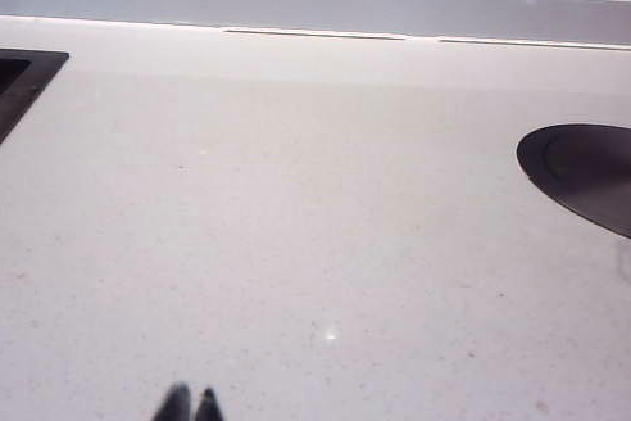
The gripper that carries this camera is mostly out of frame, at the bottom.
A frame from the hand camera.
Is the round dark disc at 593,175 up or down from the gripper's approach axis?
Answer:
down
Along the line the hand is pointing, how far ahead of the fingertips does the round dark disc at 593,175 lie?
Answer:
0.267 m
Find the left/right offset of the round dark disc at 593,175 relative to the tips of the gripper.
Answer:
0.227 m right
